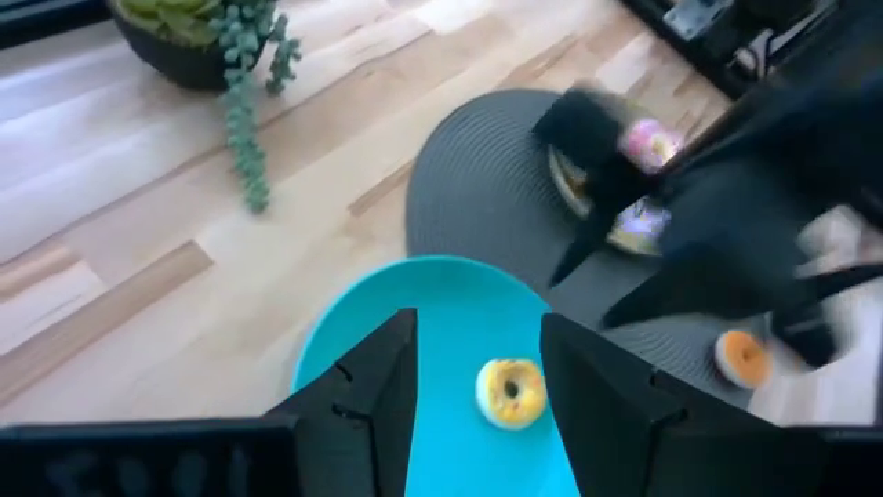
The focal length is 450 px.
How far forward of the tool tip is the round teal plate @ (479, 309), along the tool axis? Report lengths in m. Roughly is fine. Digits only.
0.20

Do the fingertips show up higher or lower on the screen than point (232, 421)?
higher

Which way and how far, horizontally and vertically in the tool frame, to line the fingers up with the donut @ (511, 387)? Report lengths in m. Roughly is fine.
right 0.03, down 0.13

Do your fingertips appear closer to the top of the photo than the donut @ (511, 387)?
yes

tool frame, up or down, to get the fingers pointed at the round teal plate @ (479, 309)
down

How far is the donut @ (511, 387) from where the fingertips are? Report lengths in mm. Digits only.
202

